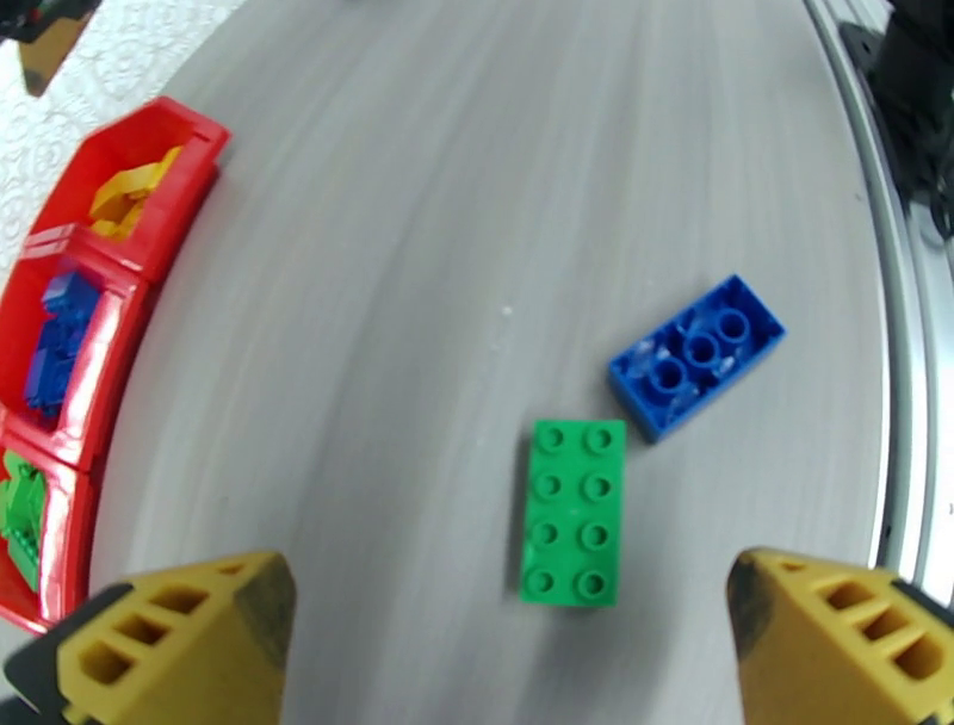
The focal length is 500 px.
Please estimate how far the blue brick at pixel (680,366) lies ahead of the gripper tips along its pointing axis. Measure in cm. A rough figure will do.
Answer:
The blue brick at pixel (680,366) is 9 cm ahead.
How far is the fingertip position from the green lego at pixel (574,487)? Measure in cm. A rough figure will do.
Answer:
I'd put it at 7 cm.
To point the jaws dead-on at the blue brick at pixel (680,366), how much should they move horizontally and vertically in the end effector's frame? Measure in cm. A rough figure will do.
Answer:
Jog 6 cm to the right and 0 cm up.
